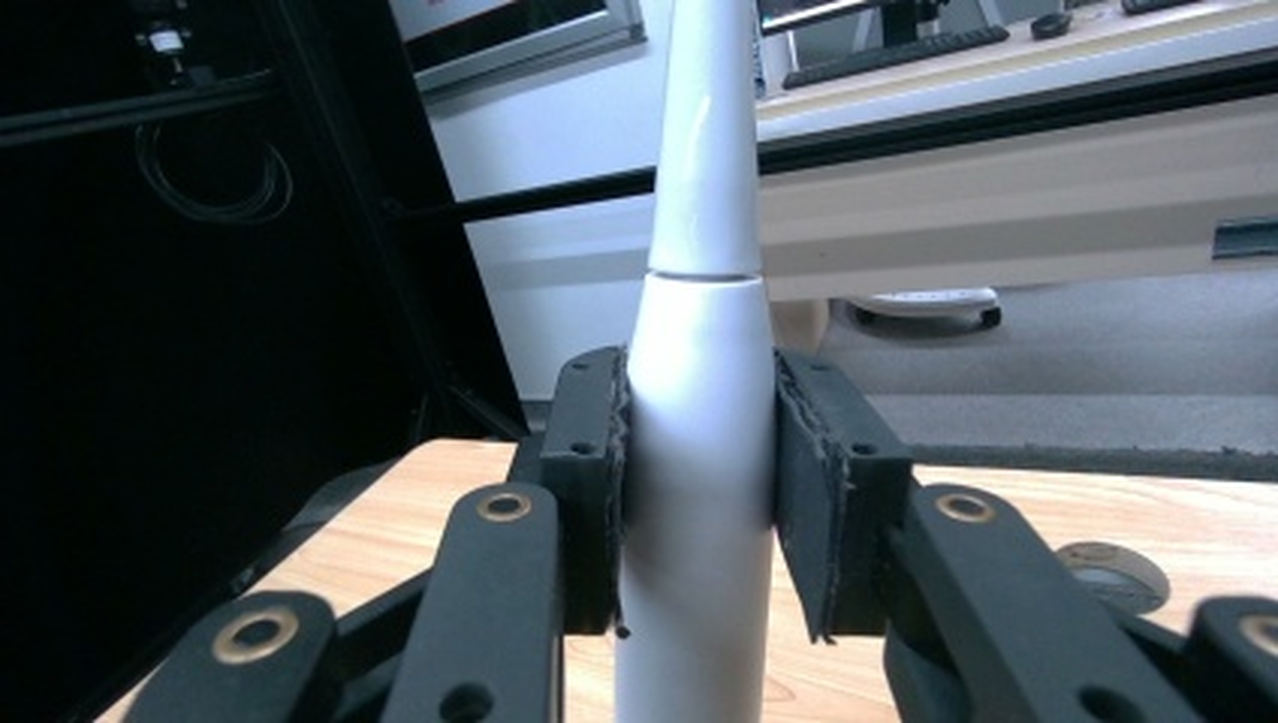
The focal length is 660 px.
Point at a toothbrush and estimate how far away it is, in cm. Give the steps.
Position in the image: (694, 453)
Edges: (628, 359), (773, 364)
Apparent size = √((773 - 628)² + (364 - 359)²) = 145 px
Real size ≈ 2.1 cm
Distance = focal length × real size / apparent size = 660 × 2.1 / 145 = 9.6 cm
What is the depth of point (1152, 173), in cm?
106.8
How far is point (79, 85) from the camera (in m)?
1.012
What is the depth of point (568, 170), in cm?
160.3
